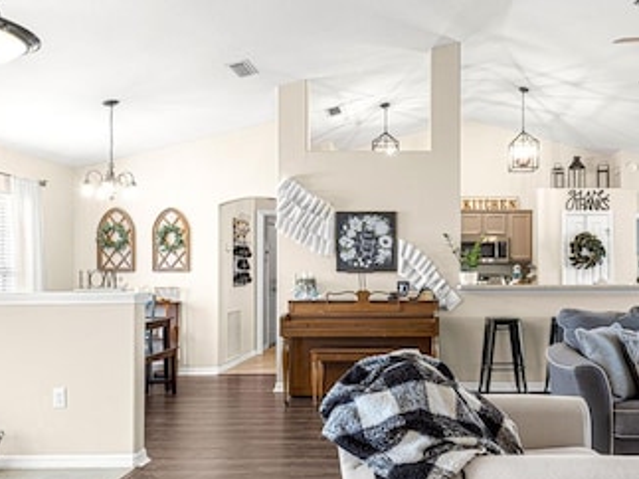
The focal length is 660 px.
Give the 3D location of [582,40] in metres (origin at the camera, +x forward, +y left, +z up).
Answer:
(5.43, -2.24, 1.69)

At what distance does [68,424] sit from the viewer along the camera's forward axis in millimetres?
4115

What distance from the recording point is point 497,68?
264 inches

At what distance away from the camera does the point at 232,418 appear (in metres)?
5.27

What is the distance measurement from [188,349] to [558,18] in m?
5.09

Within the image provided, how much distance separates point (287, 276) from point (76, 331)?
2667mm

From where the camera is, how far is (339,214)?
21.0 feet

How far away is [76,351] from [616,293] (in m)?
4.46

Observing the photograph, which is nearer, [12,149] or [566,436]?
[566,436]

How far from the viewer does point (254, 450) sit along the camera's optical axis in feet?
14.1

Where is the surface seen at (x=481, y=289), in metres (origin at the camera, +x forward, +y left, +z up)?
(6.08, -1.54, -0.48)

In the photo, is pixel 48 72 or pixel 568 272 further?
pixel 568 272

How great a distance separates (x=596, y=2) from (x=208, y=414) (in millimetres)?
4343

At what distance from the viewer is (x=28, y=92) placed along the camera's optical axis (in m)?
5.53

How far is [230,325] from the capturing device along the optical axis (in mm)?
8019

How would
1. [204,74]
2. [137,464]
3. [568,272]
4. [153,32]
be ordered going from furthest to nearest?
[568,272], [204,74], [153,32], [137,464]

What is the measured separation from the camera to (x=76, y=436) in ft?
13.5

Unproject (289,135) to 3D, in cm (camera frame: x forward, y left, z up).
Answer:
(651, 25, 99)

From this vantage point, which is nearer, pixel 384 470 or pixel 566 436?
pixel 384 470

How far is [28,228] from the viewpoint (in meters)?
6.93

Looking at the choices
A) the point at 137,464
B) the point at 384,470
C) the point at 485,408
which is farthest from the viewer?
the point at 137,464

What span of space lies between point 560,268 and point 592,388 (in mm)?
5607

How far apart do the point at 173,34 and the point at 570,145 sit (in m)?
6.15
